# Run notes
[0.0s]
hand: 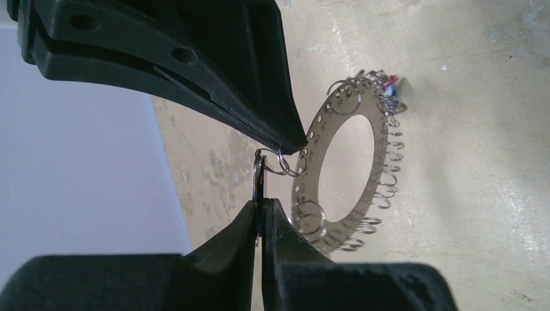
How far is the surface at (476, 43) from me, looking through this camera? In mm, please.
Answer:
256
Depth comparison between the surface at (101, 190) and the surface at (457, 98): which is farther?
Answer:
surface at (101, 190)
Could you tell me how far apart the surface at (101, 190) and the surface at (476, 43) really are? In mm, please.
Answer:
691
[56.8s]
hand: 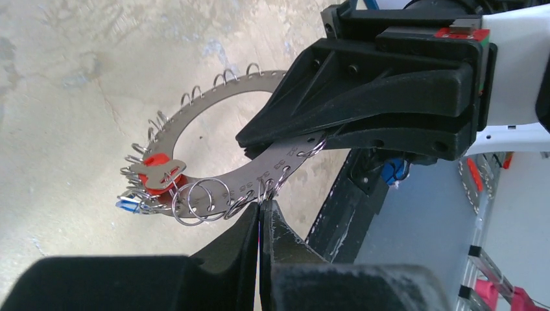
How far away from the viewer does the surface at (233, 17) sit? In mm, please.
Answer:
383
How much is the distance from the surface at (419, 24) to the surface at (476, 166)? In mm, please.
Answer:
817
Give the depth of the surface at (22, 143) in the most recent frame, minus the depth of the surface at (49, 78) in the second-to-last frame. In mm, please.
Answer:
143
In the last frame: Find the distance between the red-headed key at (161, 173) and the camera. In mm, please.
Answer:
175
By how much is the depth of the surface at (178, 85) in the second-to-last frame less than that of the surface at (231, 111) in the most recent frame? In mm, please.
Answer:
249
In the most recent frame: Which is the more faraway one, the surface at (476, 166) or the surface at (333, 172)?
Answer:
surface at (476, 166)
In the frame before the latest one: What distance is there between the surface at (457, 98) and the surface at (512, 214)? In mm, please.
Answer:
121
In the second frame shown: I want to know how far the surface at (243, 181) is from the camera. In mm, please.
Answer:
150
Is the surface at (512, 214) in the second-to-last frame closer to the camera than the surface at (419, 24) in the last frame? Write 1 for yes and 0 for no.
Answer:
0
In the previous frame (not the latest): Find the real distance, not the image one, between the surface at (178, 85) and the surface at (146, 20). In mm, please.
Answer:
34
